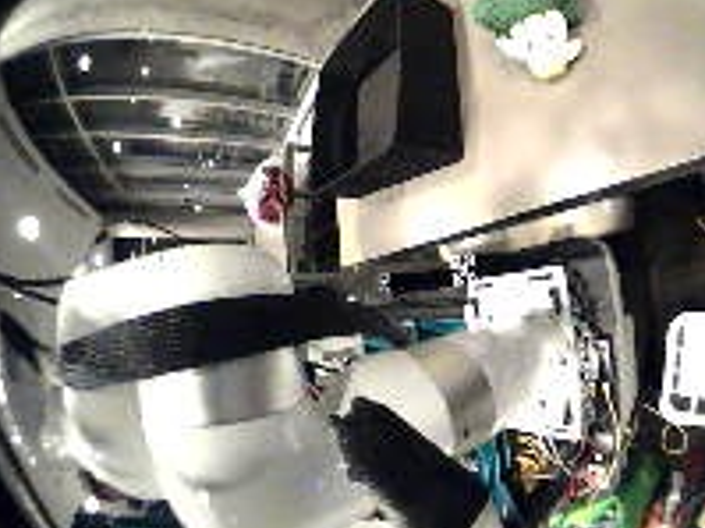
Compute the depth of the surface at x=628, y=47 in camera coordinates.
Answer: approximately 12.5 cm
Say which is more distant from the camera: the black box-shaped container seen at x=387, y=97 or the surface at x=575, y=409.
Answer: the black box-shaped container seen at x=387, y=97
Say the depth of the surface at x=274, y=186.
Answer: approximately 190.3 cm
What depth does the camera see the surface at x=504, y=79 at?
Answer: approximately 29.4 cm
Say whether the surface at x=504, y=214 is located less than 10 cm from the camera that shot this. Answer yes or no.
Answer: no
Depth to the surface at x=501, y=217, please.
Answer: approximately 33.6 cm
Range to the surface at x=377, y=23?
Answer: approximately 46.7 cm
